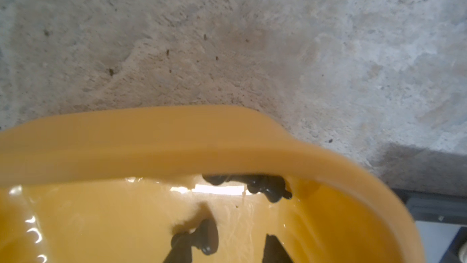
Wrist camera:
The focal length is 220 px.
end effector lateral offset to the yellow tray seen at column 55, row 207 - Left 8.5 centimeters.
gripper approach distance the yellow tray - 2.2 centimeters.
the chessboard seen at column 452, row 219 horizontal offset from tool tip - Right 11.6 centimeters.
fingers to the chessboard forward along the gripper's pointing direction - 1.8 centimeters.
